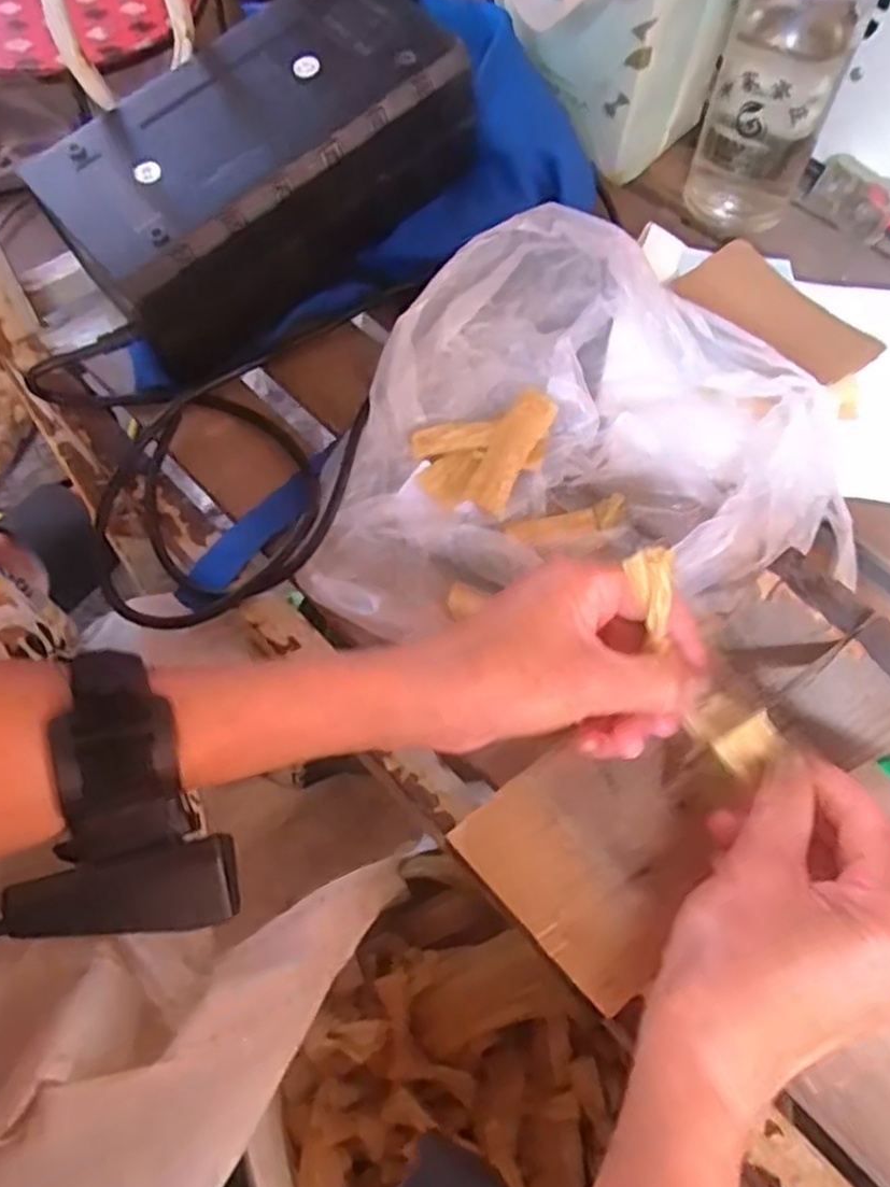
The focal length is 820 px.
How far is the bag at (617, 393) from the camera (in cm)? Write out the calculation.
Edge pixels: (303, 570), (852, 570)
Real size ~ 27.1 cm
Size in the image = 852 - 303 = 549 px
Depth = focal length * real size / size in the image = 820 * 27.1 / 549 = 40.5 cm
